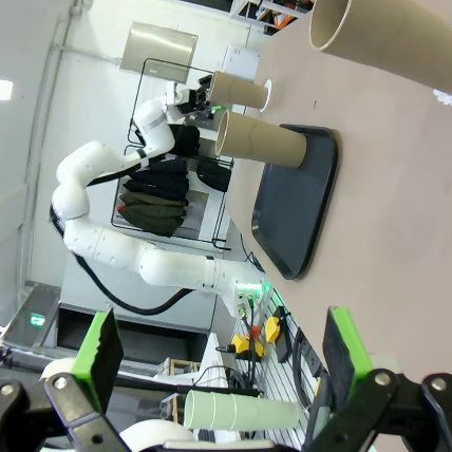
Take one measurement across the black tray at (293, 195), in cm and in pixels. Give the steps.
Actual size ≈ 26.5 cm
Edge pixels: (275, 264), (312, 126)
Apparent size = √((312 - 275)² + (264 - 126)²) = 143 px
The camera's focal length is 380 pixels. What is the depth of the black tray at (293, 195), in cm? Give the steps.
Depth = focal length × actual size / apparent size = 380 × 26.5 / 143 = 70.4 cm
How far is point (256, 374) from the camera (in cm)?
106.8
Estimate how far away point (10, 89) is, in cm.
300.9
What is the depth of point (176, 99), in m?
1.182
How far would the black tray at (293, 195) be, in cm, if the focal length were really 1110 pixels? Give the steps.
Depth = focal length × actual size / apparent size = 1110 × 26.5 / 143 = 205.7 cm
